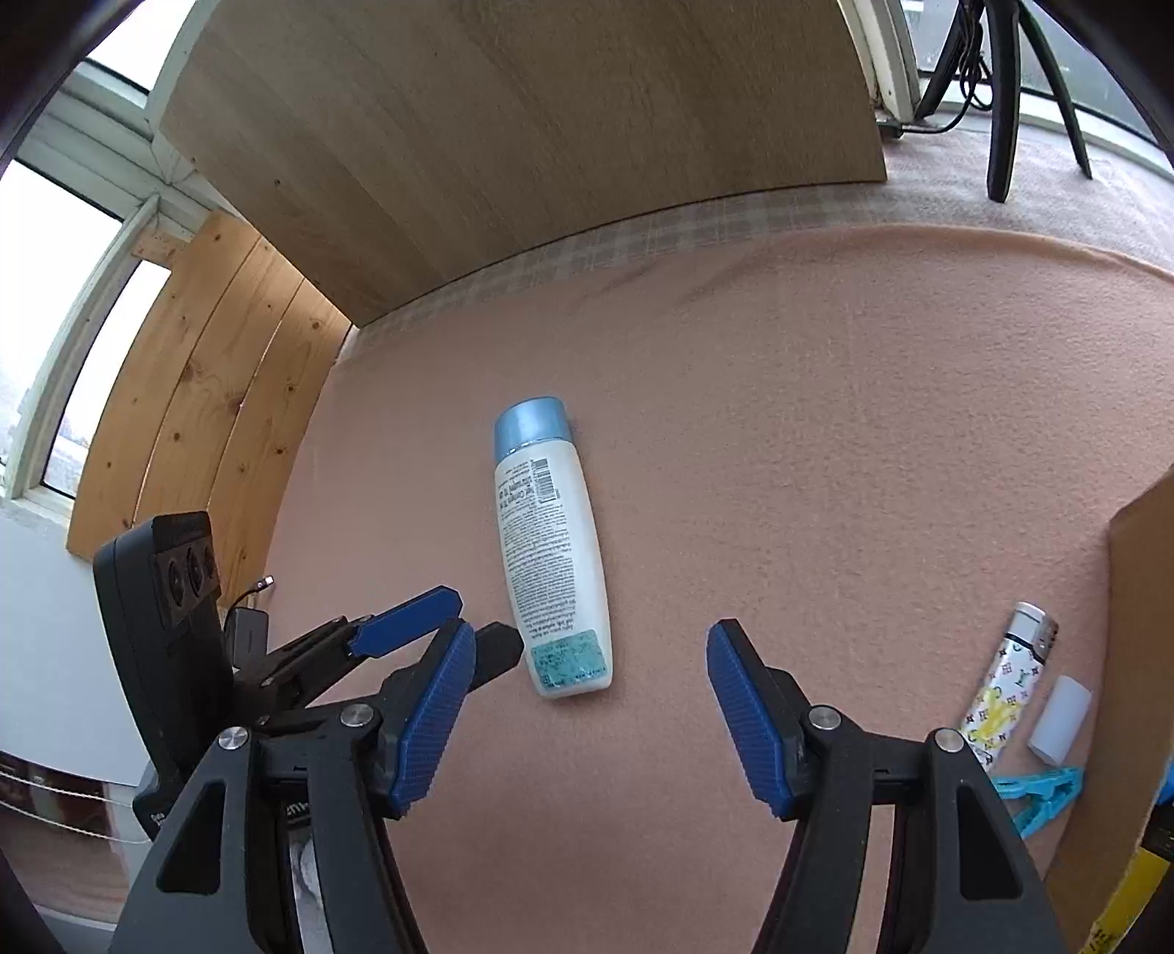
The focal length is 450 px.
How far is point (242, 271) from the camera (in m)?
0.385
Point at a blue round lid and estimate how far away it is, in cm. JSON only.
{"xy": [540, 419], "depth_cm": 21.8}
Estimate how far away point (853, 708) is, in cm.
13.0
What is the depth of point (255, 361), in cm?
41.5
